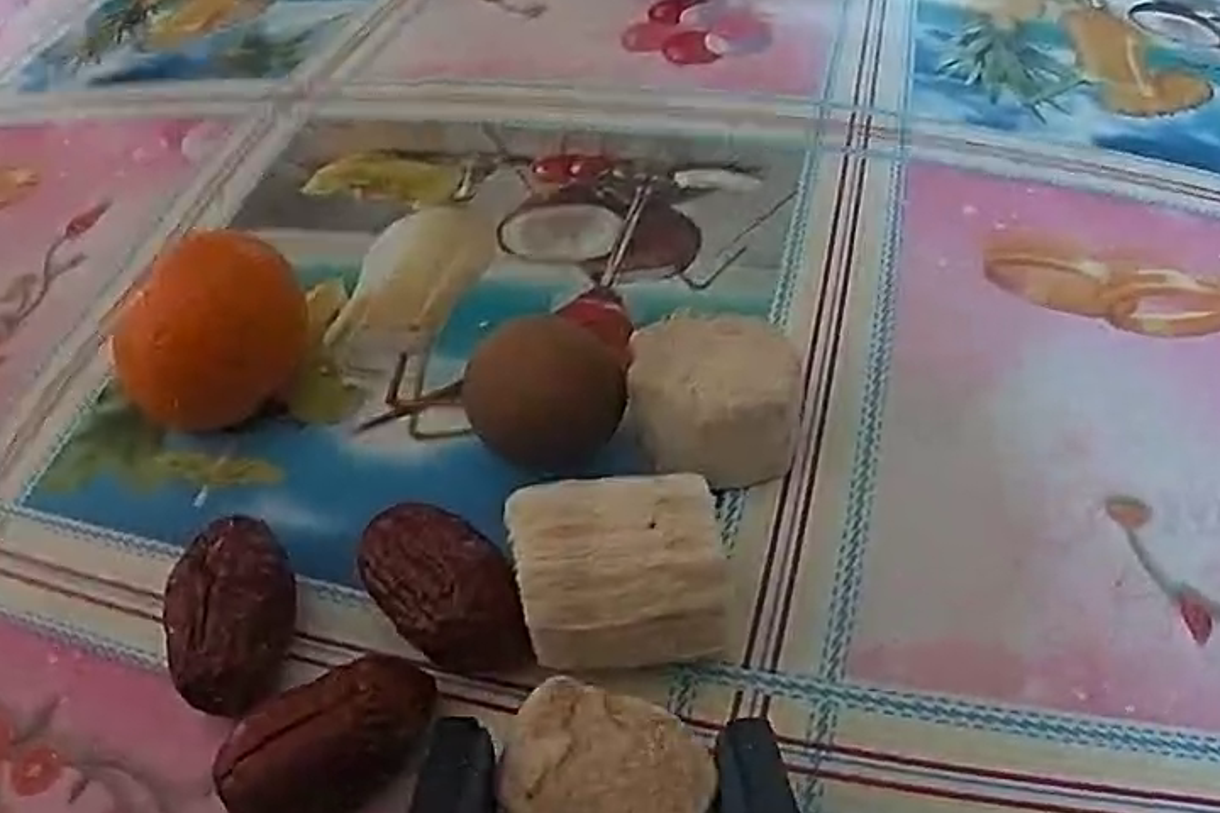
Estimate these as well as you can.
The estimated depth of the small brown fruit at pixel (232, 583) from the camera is 5.3 inches.
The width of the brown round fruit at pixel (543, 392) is 0.9 inches.
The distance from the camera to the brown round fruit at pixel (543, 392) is 5.9 inches.
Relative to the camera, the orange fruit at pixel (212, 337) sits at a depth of 6.0 inches.
